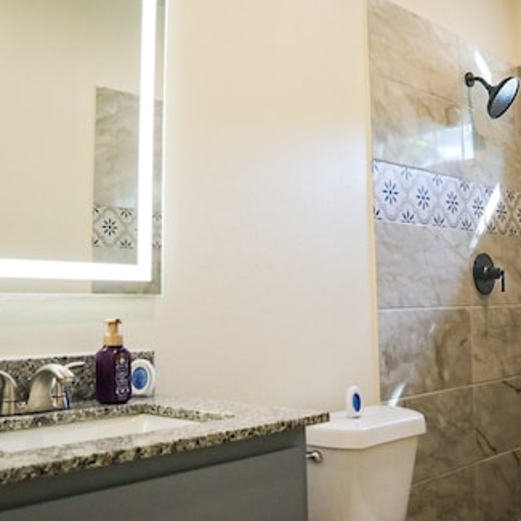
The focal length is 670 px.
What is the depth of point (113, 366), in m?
1.414
